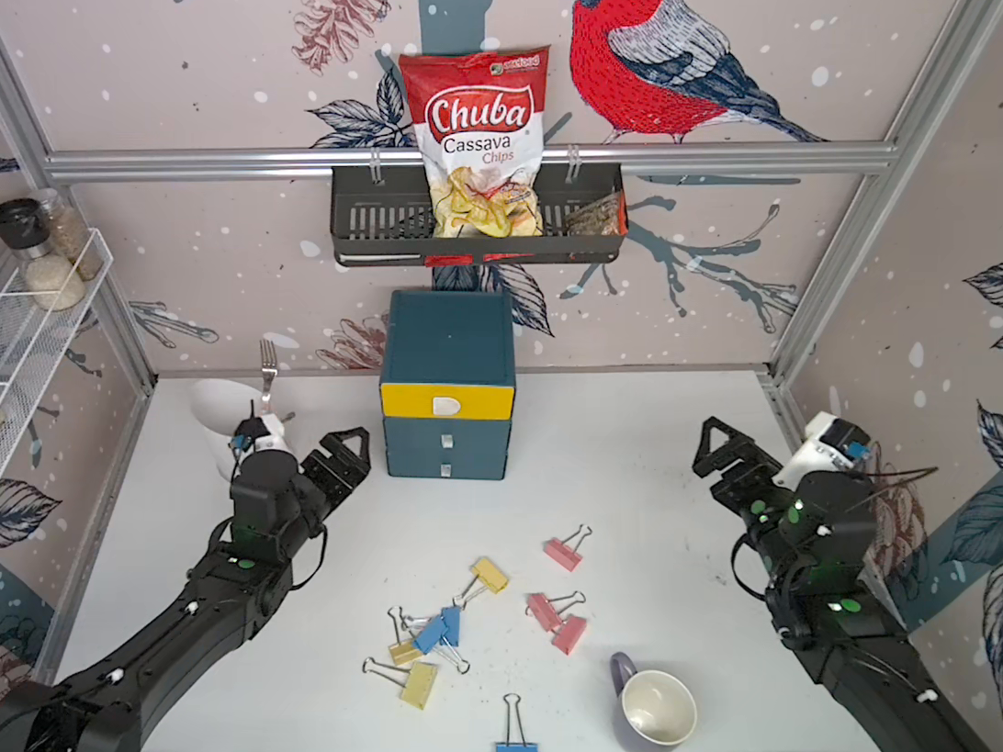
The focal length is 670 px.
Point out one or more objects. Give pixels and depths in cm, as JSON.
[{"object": "blue binder clip", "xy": [435, 627], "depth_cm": 90.5}, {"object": "teal lower drawer", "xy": [420, 446], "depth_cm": 98.5}, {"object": "yellow top drawer", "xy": [395, 400], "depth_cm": 93.2}, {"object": "brown spice jar", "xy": [68, 232], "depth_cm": 86.1}, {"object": "yellow binder clip", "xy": [419, 682], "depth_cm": 85.9}, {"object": "white wire spice rack", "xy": [17, 340], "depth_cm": 83.9}]
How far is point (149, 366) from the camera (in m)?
1.253
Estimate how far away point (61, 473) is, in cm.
101.3
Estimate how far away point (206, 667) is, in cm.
55.4
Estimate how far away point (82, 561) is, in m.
1.050
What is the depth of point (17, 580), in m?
0.914
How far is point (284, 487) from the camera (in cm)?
65.1
